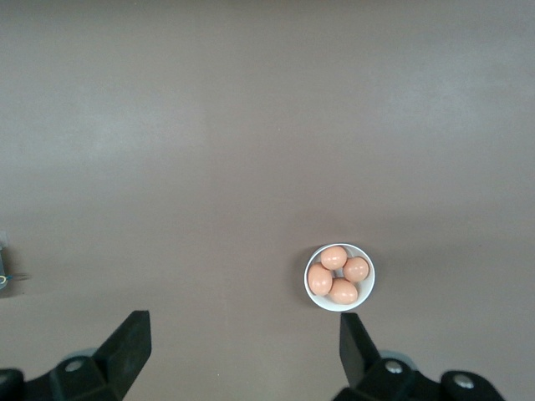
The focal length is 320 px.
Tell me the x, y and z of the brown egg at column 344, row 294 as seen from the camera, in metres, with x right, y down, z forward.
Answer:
(0.122, 0.150, 0.523)
